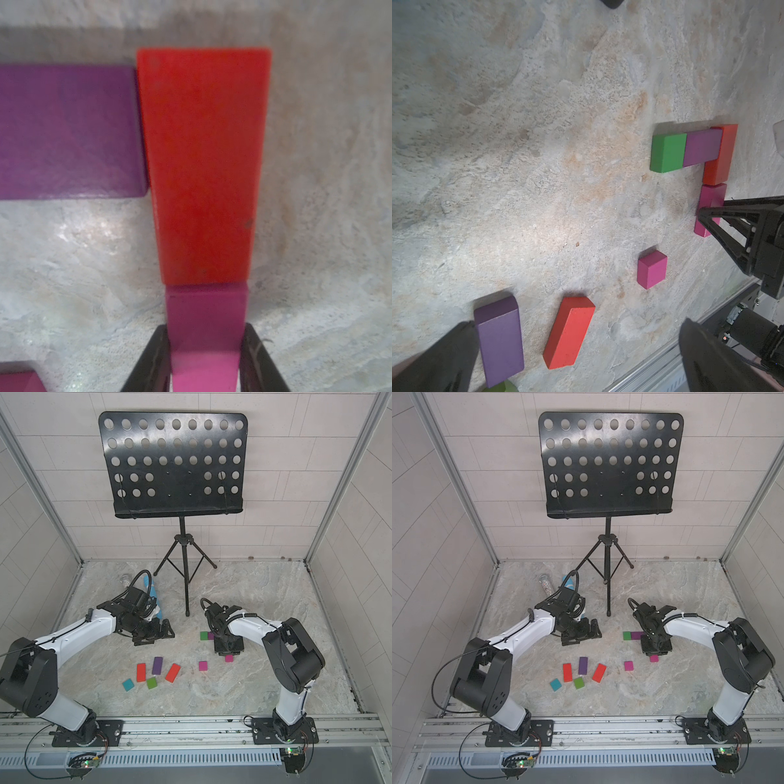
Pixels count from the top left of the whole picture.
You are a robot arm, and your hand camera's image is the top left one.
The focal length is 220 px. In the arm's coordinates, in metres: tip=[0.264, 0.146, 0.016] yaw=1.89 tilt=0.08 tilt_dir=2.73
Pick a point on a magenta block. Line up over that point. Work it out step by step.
Magenta block: pixel (206, 305)
Spot straight below the gripper: (205, 331)
Gap right in the image ≈ 0.000 m
Gap up in the image ≈ 0.026 m
Image right, in the arm's axes = (cos(yaw), sin(yaw)) = (cos(1.89), sin(1.89)) = (-0.314, 0.949)
Image up, in the arm's axes = (-sin(yaw), cos(yaw)) = (-0.949, -0.314)
Move = gap right × image right + gap up × image up = 0.000 × (-0.314, 0.949) + 0.026 × (-0.949, -0.314) = (-0.025, -0.008) m
Target = tip + move = (0.264, 0.146) + (-0.025, -0.008) = (0.239, 0.138) m
Length of the move = √((-0.025)² + (-0.008)²) = 0.026 m
Lined up to begin with (within 0.02 m)? 0.026 ≥ 0.02, so no
